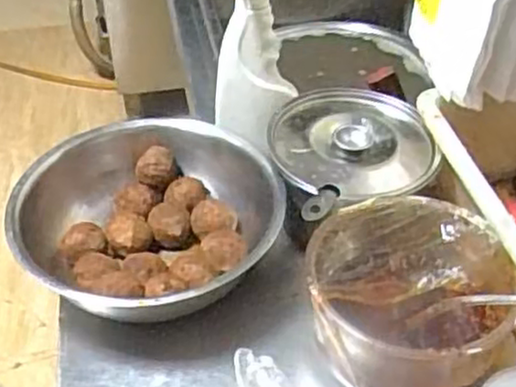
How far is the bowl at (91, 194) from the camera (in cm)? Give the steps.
Edge pixels: (4, 220), (284, 220)
Actual size ~ 28.3 cm
Size in pixels = 284 - 4 = 280 px
Focal length ~ 720 px
Distance = focal length * actual size / size in pixels = 720 * 28.3 / 280 = 72.8 cm
